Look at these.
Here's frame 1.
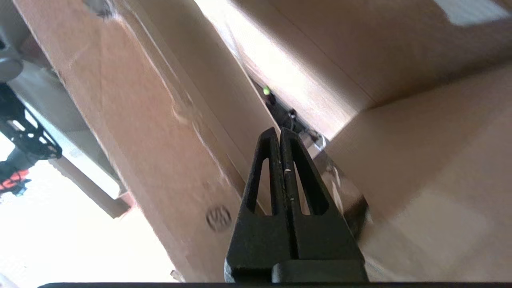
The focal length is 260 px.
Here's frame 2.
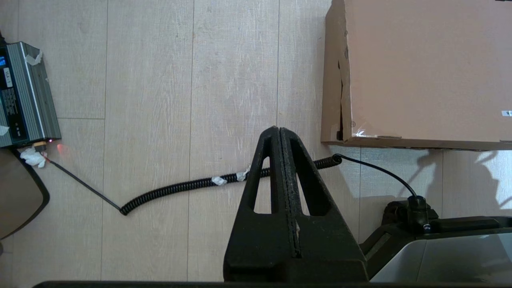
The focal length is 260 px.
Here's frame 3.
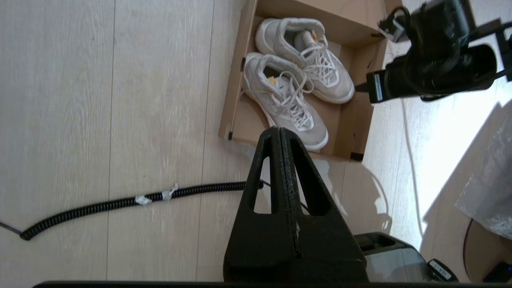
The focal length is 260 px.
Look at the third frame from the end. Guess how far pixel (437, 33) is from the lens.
It's roughly 0.193 m from the lens.
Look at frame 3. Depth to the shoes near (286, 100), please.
It's about 0.604 m away.
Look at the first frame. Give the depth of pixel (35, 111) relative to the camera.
Roughly 1.097 m from the viewpoint.
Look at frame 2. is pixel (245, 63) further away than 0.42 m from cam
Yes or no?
Yes.
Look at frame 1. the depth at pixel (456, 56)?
Looks like 0.196 m.
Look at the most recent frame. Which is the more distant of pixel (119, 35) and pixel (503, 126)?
Pixel (503, 126).
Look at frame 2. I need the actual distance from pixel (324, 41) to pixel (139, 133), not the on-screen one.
0.519 m or so.
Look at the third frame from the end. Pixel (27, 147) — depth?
Somewhere near 0.965 m.
